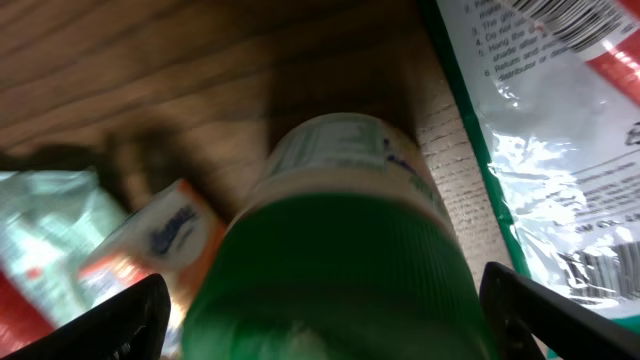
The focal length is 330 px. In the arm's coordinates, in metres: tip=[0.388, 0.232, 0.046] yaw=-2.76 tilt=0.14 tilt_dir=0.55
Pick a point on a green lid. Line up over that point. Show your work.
Green lid: at (338, 283)
Where the gripper would land: (332, 210)
Error right in the picture ≈ 0.007 m
Error up in the picture ≈ 0.032 m, after correcting for the viewing angle (in raw pixels, the point is below the landing spot)
Picture right, in the arm's axes = (cos(yaw), sin(yaw)) = (cos(-2.76), sin(-2.76)) = (-0.928, -0.372)
Picture up, in the arm's axes = (-sin(yaw), cos(yaw)) = (0.372, -0.928)
Move = error right × picture right + error up × picture up = 0.007 × (-0.928, -0.372) + 0.032 × (0.372, -0.928) = (0.005, -0.032) m
Target = tip + move = (0.388, 0.232) + (0.005, -0.032) = (0.393, 0.200) m
Distance to move = √(0.005² + (-0.032)²) = 0.032 m
Lined up already (within 0.02 m)? 0.032 ≥ 0.02, so no
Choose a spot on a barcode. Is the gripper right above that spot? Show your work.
Barcode: at (581, 20)
Where the gripper would land: (332, 210)
Error right in the picture ≈ 0.064 m
Error up in the picture ≈ 0.073 m
Picture right, in the arm's axes = (cos(yaw), sin(yaw)) = (cos(-2.76), sin(-2.76)) = (-0.928, -0.372)
Picture up, in the arm's axes = (-sin(yaw), cos(yaw)) = (0.372, -0.928)
Move = error right × picture right + error up × picture up = 0.064 × (-0.928, -0.372) + 0.073 × (0.372, -0.928) = (-0.032, -0.092) m
Target = tip + move = (0.388, 0.232) + (-0.032, -0.092) = (0.356, 0.140) m
Distance to move = √((-0.032)² + (-0.092)²) = 0.097 m
Lined up (within 0.02 m)? 0.097 ≥ 0.02, so no
